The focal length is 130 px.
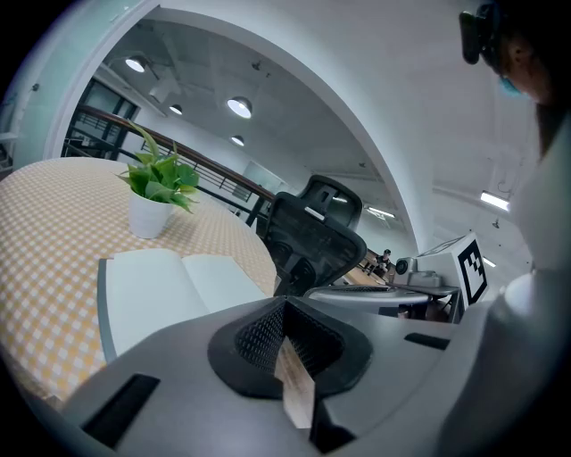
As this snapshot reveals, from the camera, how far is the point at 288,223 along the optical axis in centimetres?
66.2

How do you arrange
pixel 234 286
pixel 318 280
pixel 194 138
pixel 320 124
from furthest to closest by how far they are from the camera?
pixel 194 138 > pixel 320 124 > pixel 318 280 > pixel 234 286

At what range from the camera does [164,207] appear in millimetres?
218

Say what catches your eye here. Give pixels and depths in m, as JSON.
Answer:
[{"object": "notebook", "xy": [169, 286], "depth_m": 0.168}]

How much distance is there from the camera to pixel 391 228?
14.919 ft

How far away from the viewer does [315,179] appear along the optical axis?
1.973ft

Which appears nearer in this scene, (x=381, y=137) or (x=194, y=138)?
(x=381, y=137)

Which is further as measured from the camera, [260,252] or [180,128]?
[180,128]

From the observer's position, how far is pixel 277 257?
0.739 metres

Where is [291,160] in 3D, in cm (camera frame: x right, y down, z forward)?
(26.0, -274.9, 498.9)

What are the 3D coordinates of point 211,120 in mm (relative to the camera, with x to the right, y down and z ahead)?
(-2537, -3791, 3604)

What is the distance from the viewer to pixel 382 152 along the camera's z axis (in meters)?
1.323

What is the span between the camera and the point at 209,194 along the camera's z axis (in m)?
0.984

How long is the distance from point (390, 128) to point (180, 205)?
2.357 metres

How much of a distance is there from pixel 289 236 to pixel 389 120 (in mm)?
2137

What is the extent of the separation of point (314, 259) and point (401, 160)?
87.84 inches

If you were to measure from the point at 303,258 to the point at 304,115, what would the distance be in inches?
134.33

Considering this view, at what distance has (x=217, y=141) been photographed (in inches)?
166.11
